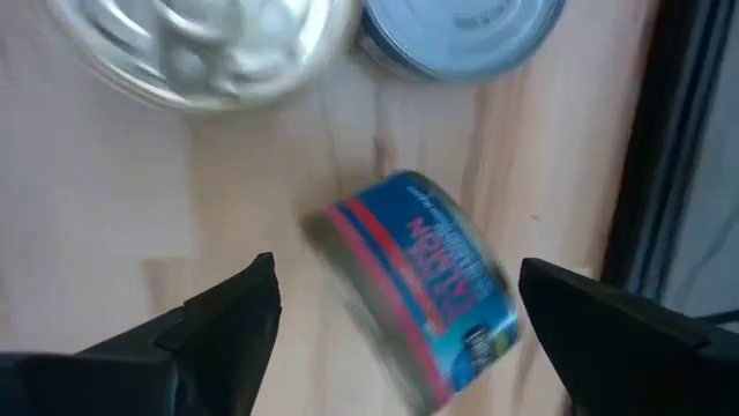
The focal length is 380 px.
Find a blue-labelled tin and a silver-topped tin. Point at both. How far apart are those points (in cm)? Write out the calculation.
Blue-labelled tin: pixel (396, 238), depth ≈ 11.4 cm
Silver-topped tin: pixel (201, 56), depth ≈ 10.5 cm
Gap in the image plane ≈ 7.5 cm
Depth gap = 11.4 - 10.5 = 0.9 cm
Distance = sqrt(gap in the image plane^2 + depth gap^2) = sqrt(7.5^2 + 0.9^2) = 7.6 cm
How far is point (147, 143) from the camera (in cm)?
14.2
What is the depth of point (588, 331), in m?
0.081
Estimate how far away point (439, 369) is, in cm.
10.9
